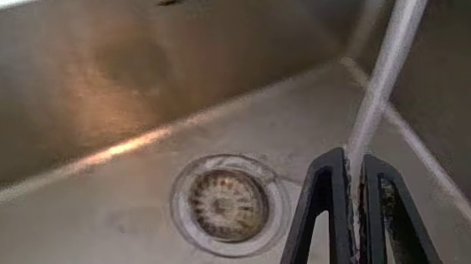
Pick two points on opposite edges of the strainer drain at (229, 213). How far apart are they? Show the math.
Real span: about 10.7 cm
Endpoints: (229, 154), (229, 256)
Apparent span = 256 - 154 = 102 px
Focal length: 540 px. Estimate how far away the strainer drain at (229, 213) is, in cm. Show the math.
Distance from the camera = focal length * real span / apparent span = 540 * 10.7 / 102 = 56.6 cm
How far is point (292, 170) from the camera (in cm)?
57.8
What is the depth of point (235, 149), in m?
0.567
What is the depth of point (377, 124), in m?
0.638
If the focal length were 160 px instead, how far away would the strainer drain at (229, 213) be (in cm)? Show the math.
Distance from the camera = focal length * real span / apparent span = 160 * 10.7 / 102 = 16.8 cm
